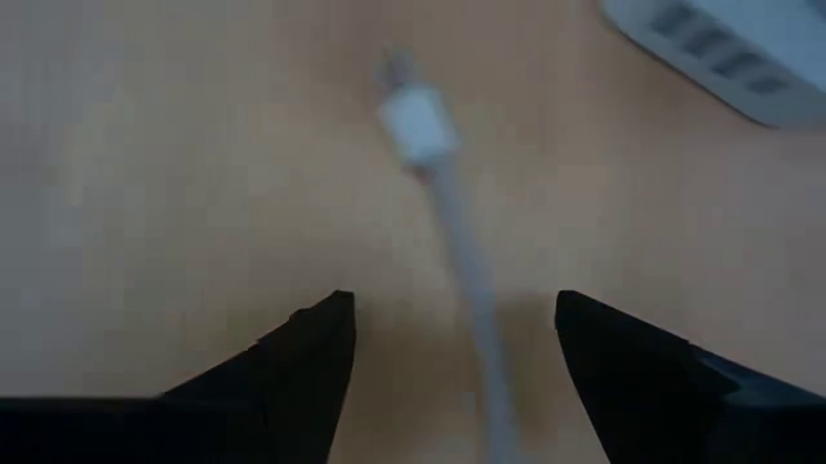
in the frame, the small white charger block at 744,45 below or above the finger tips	above
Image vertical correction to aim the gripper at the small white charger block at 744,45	up
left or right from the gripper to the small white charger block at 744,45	right
